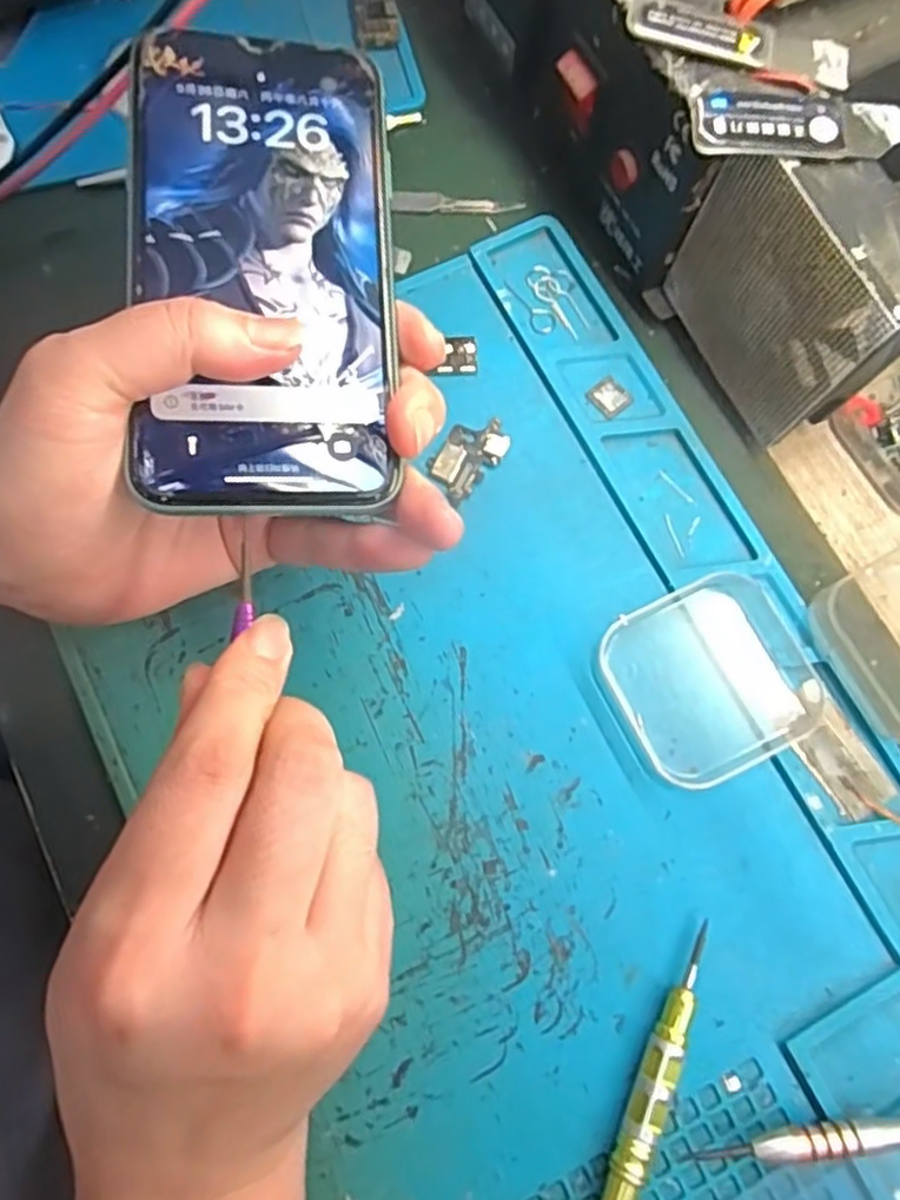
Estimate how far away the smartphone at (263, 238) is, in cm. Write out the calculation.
Edges: (263, 39), (263, 513)
Actual size across the line of sight ~ 13.7 cm
Apparent size = 513 - 39 = 474 px
Focal length ~ 740 px
Depth = focal length * actual size / apparent size = 740 * 13.7 / 474 = 21.4 cm
